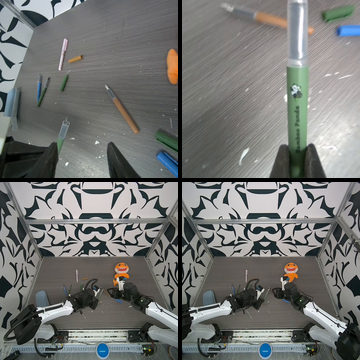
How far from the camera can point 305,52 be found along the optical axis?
0.072 meters

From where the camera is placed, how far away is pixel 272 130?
0.186 m

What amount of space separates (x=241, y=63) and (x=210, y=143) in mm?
87

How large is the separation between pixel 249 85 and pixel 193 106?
0.196 ft

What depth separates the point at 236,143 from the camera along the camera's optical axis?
18.2cm

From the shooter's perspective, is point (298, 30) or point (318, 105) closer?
point (298, 30)

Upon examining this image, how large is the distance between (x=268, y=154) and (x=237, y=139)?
0.038 m

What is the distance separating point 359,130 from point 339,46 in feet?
0.376

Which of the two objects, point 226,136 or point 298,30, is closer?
point 298,30

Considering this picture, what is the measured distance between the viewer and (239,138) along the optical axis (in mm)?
183

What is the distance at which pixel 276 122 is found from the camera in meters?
0.188

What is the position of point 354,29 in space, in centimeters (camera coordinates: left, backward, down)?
(-12.6, -20.5, -8.4)

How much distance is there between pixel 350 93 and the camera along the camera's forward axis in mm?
202

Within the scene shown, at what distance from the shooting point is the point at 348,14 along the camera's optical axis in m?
0.214

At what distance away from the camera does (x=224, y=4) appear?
0.664ft

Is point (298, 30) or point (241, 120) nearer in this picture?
point (298, 30)

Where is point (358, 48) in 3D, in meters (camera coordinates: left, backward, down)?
(-0.136, -0.214, -0.058)

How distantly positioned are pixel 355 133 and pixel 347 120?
1.8 cm

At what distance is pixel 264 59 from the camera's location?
0.197m

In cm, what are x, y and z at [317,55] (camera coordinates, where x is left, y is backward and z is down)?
(-6.7, -20.5, -4.5)

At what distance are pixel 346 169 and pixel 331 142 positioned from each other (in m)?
0.034
